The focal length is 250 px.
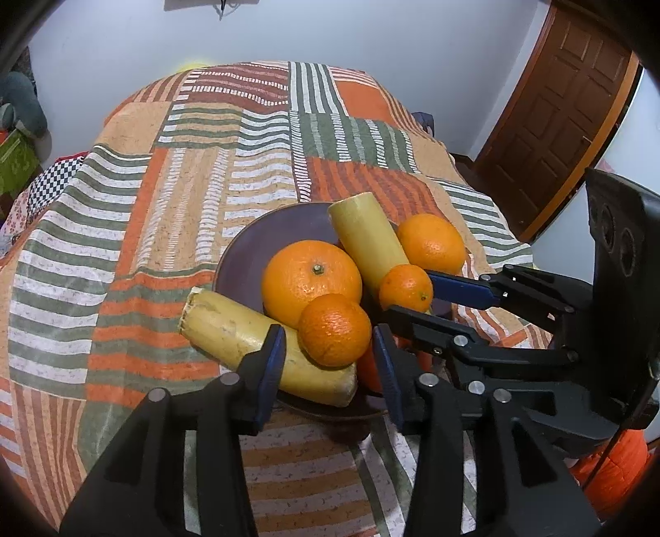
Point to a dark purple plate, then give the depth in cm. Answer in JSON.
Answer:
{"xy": [265, 230], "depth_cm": 21.4}

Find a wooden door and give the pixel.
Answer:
(565,107)

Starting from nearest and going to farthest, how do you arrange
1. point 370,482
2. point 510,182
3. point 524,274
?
1. point 370,482
2. point 524,274
3. point 510,182

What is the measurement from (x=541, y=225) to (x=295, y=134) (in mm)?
1246

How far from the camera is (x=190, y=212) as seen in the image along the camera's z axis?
0.223 metres

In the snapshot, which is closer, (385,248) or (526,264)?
(385,248)

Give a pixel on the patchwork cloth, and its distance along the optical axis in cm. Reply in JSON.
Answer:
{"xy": [165, 206], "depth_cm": 22.1}

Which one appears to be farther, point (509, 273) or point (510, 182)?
point (510, 182)

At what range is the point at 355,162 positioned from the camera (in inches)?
13.41

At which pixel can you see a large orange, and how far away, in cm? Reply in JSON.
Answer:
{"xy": [312, 276], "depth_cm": 15.0}

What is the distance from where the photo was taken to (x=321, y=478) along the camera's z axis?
11.6 cm

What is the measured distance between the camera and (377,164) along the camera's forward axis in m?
0.359

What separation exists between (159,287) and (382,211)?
0.186m

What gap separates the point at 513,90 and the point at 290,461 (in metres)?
2.362

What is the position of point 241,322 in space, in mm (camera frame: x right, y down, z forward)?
(-48, 30, 128)

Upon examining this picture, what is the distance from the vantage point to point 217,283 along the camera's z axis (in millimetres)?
174

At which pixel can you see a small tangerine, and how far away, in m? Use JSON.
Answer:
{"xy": [334, 330], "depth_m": 0.112}

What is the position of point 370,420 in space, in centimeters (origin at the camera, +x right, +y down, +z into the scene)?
(2.7, 10.5, 14.9)

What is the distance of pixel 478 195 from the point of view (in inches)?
14.81

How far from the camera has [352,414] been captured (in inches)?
5.49

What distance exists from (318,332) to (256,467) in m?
0.101

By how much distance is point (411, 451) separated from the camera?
13.6 centimetres
